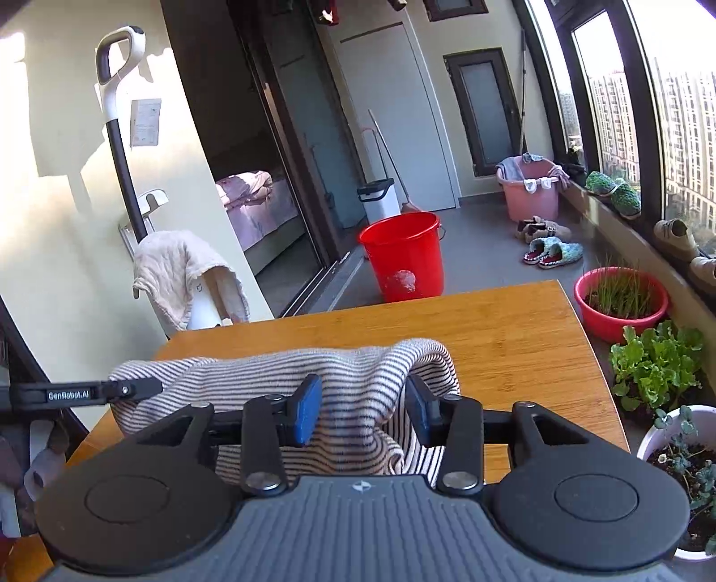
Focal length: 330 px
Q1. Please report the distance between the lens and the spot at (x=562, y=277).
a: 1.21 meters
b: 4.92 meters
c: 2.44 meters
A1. a: 1.21 meters

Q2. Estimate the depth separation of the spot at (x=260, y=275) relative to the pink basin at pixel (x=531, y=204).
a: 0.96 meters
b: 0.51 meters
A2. b: 0.51 meters

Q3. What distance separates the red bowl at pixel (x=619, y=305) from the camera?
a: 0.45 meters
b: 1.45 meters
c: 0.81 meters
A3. c: 0.81 meters

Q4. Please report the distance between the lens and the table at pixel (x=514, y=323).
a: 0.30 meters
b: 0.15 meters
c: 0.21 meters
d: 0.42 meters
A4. a: 0.30 meters

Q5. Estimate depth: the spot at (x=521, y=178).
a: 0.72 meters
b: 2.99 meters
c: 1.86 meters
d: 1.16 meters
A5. c: 1.86 meters

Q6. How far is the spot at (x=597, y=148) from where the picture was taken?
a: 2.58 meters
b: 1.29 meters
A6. b: 1.29 meters

